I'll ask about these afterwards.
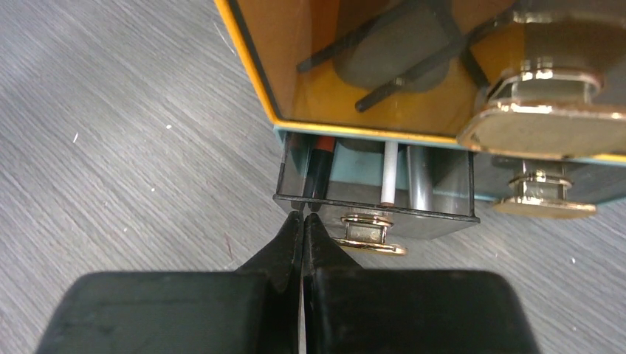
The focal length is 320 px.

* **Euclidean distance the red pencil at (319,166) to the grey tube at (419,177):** 49 mm.
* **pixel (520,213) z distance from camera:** 153 mm.
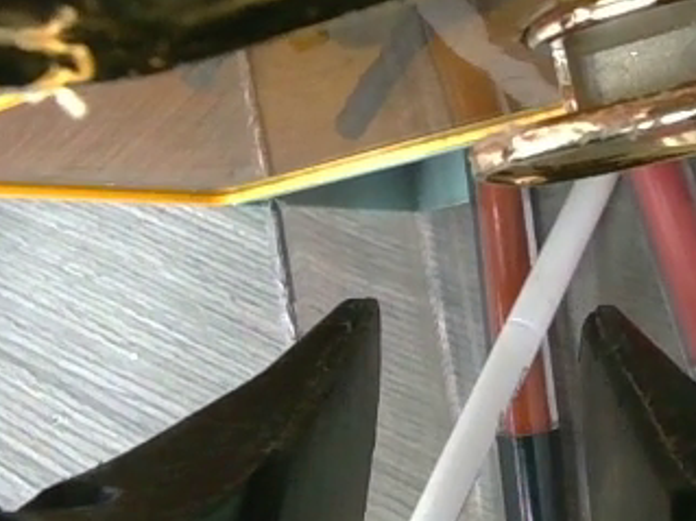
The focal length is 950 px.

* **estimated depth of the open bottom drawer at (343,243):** 239 mm.
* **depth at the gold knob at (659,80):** 83 mm.
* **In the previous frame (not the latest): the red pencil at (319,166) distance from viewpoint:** 160 mm.
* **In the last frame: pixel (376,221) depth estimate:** 234 mm.
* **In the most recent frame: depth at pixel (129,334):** 273 mm.
